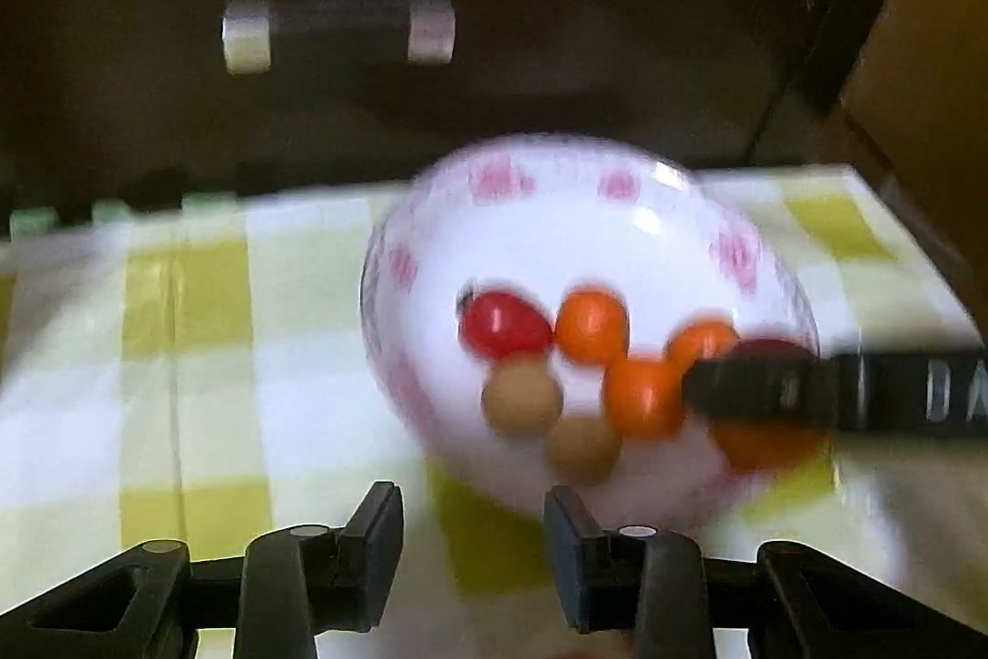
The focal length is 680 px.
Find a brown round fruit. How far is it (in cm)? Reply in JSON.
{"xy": [518, 397], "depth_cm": 22.9}
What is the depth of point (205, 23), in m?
0.233
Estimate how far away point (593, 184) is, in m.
0.304
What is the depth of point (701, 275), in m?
0.293
